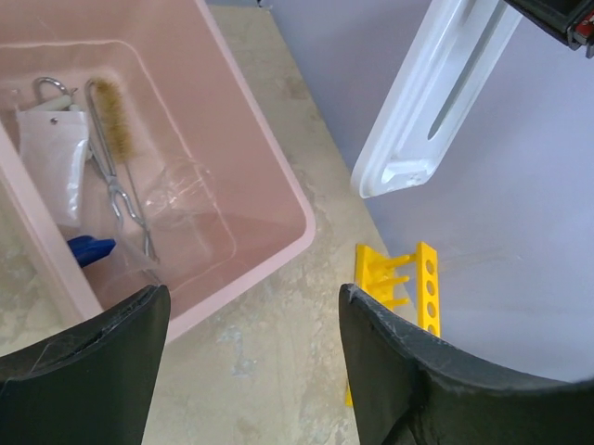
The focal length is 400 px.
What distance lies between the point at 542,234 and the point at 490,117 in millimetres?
175

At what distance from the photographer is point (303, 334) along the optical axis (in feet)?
1.665

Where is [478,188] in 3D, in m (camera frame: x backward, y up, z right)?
(-0.593, 0.049, 0.262)

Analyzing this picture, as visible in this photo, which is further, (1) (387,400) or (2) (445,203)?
(2) (445,203)

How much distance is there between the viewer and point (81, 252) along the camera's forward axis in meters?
0.301

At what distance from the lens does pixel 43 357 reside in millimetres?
75

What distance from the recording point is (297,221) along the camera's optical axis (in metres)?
0.364

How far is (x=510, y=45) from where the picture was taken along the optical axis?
20.10 inches

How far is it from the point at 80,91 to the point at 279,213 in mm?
242

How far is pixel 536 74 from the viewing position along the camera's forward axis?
0.503 metres

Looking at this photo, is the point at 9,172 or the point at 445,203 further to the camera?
the point at 445,203

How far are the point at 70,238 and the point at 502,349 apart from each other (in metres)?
0.645

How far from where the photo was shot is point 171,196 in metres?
0.433

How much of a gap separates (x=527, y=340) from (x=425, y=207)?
0.253 m

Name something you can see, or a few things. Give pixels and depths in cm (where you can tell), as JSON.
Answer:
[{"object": "lid", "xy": [431, 102]}, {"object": "brush", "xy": [113, 120], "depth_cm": 40.8}, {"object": "white packet", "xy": [55, 158], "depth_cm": 31.1}, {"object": "clear dish", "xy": [185, 190]}]

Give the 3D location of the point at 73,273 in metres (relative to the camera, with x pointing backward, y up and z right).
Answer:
(-0.209, -0.028, -0.122)

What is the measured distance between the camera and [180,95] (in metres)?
0.405

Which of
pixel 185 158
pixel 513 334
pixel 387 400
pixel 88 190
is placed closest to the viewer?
pixel 387 400
